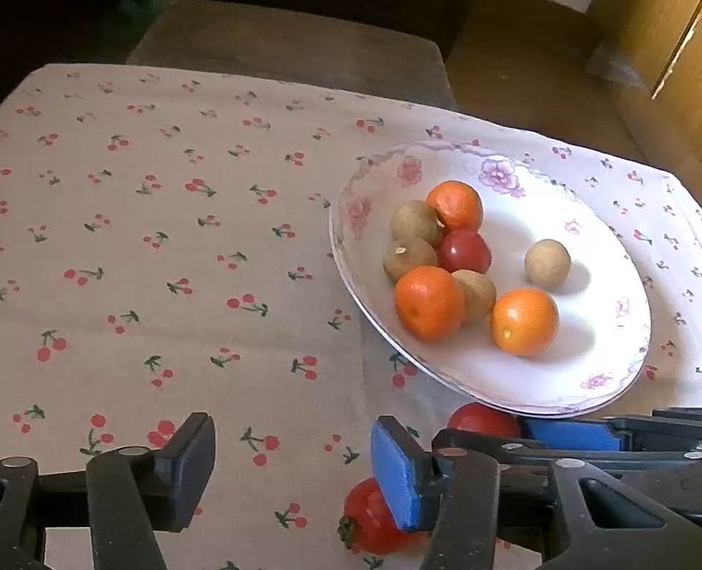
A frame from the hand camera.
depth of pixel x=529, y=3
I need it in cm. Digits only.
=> 124.4
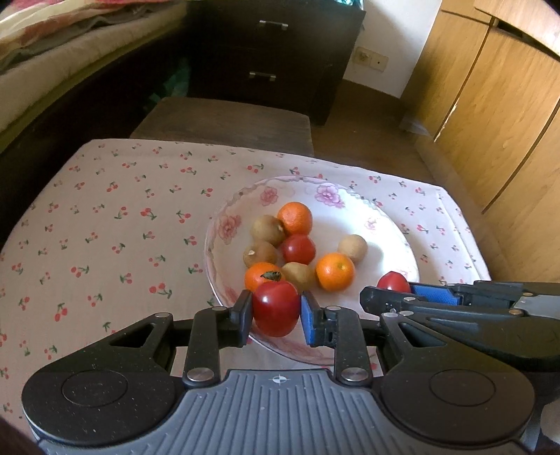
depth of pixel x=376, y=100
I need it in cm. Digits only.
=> 117.1
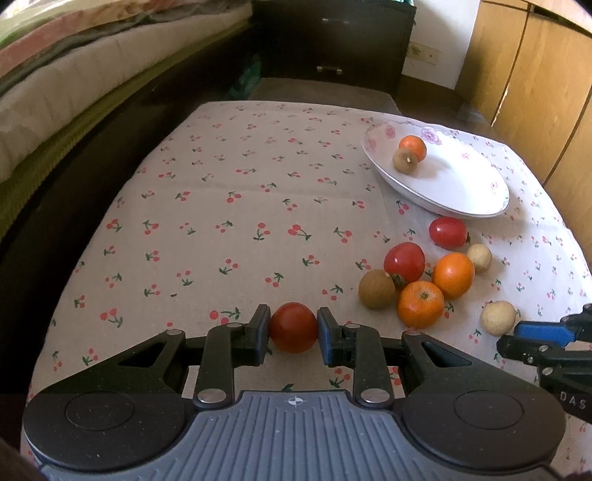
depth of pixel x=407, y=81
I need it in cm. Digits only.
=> 115.0
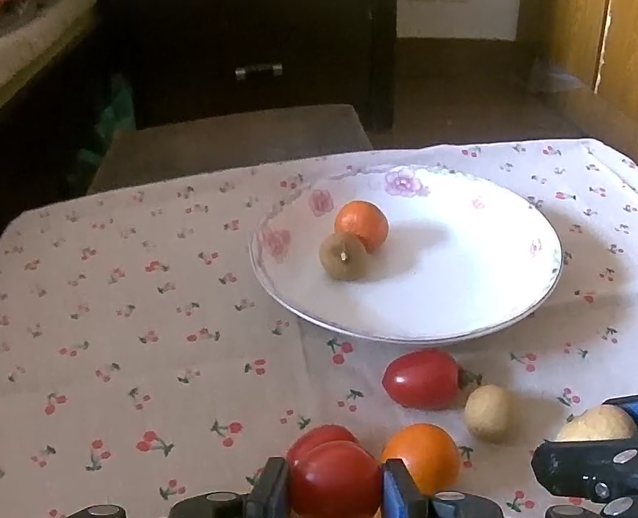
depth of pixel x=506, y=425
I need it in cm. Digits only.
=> 22.8
